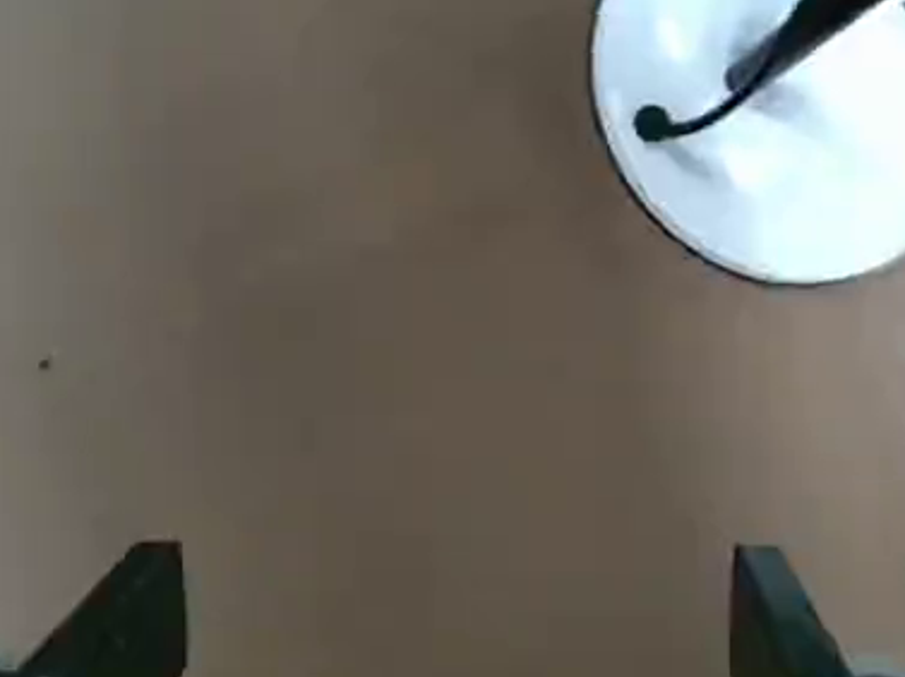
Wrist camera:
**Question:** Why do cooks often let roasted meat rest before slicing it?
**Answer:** Resting helps the meat keep more of its juices when it is cut.

**Question:** How far ahead of your fingertips is the white round-based desk lamp at x=790, y=116, counting only the way the gripper faces? Tell me briefly.
**Answer:** 17.0 cm.

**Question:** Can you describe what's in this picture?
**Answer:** A mostly bare brown surface is seen from above, with a round white base with a dark stem and cord at the upper right and two dark gripper fingers at the bottom corners.

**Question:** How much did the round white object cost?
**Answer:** Can't tell from the photo.

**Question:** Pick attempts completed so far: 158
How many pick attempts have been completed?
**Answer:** 158 pick attempts have been completed.

**Question:** how much do i slide the jaws over and up or down so they're lined up on the white round-based desk lamp at x=790, y=116
Answer in a sentence.
**Answer:** 9.9 cm to the right and 7.8 cm up should do it.

